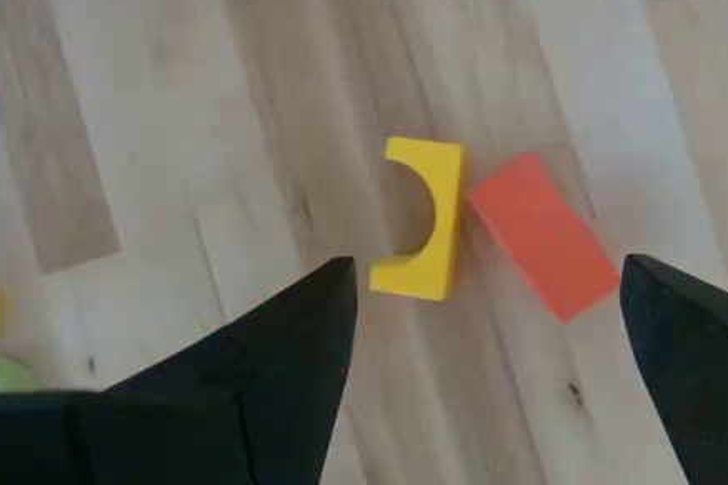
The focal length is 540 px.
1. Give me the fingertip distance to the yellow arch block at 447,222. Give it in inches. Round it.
4 inches.
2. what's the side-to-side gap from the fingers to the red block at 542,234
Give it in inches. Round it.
Right 1 inch.
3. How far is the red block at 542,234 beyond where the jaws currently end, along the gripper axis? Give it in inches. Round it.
3 inches.
